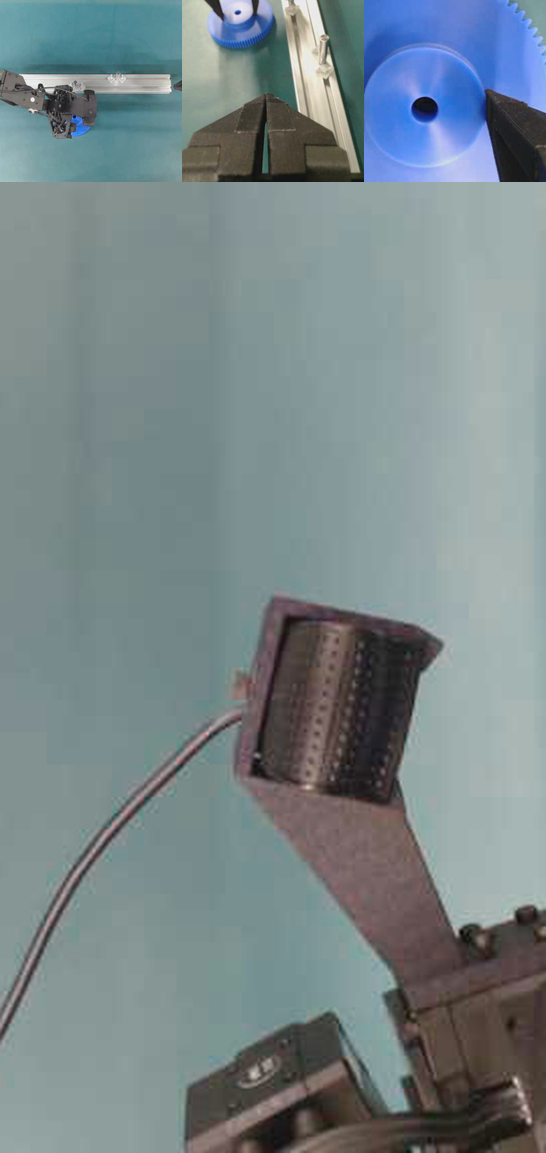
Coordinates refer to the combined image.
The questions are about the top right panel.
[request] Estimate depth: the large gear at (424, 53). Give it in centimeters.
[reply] Close to 15.2 centimeters.
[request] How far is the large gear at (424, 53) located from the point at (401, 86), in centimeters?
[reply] I'd say 1.7 centimeters.
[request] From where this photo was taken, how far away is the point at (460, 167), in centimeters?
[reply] Maybe 17.9 centimeters.
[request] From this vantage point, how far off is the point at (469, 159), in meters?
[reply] Close to 0.178 meters.
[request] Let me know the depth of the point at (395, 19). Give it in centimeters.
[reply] Approximately 16.0 centimeters.
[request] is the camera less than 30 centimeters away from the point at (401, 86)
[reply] yes
